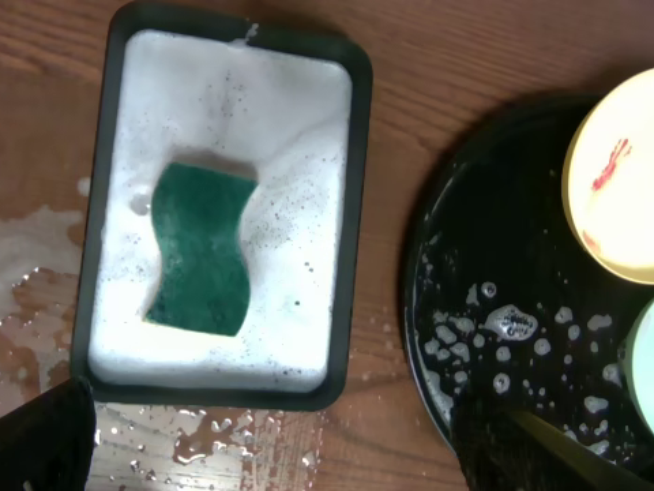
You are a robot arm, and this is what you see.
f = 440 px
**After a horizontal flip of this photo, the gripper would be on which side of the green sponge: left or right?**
left

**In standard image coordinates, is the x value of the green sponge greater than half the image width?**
no

